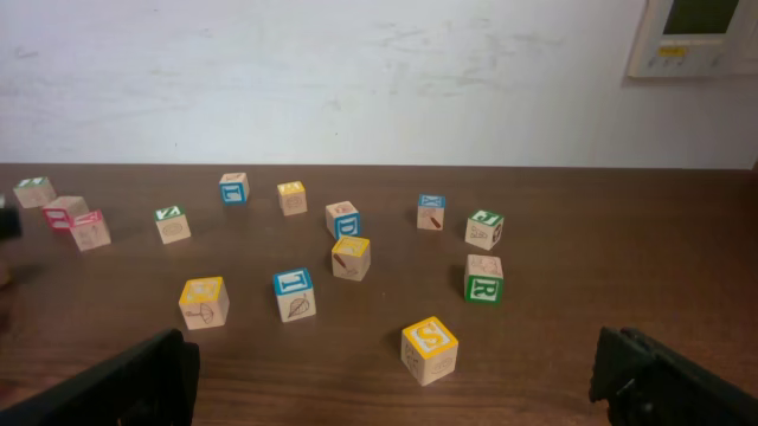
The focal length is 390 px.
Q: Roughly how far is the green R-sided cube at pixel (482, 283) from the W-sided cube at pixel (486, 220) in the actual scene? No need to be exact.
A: 95 millimetres
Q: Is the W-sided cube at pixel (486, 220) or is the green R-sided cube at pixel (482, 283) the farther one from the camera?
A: The W-sided cube
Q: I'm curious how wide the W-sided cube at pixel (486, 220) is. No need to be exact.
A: 35 millimetres
